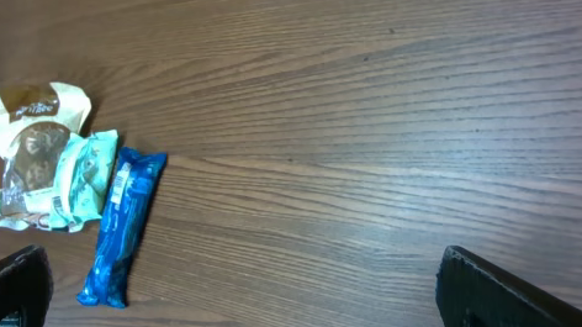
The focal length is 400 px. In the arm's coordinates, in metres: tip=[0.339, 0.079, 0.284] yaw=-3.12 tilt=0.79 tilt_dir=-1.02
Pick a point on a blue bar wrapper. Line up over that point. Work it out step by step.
Blue bar wrapper: at (131, 190)
Going straight down, the gripper lands at: (395, 228)
Offset right in the picture ≈ -0.280 m
Offset up in the picture ≈ 0.037 m
Picture right, in the arm's axes = (cos(yaw), sin(yaw)) = (cos(-3.12), sin(-3.12)) = (-1.000, -0.022)
Picture up, in the arm's axes = (-sin(yaw), cos(yaw)) = (0.022, -1.000)
Move = offset right × picture right + offset up × picture up = -0.280 × (-1.000, -0.022) + 0.037 × (0.022, -1.000) = (0.281, -0.031) m
Goal = tip + move = (0.339, 0.079) + (0.281, -0.031) = (0.620, 0.048) m
Length of the move = √(0.281² + (-0.031)²) = 0.283 m
Lined up before moving (within 0.02 m)? 0.283 ≥ 0.02, so no
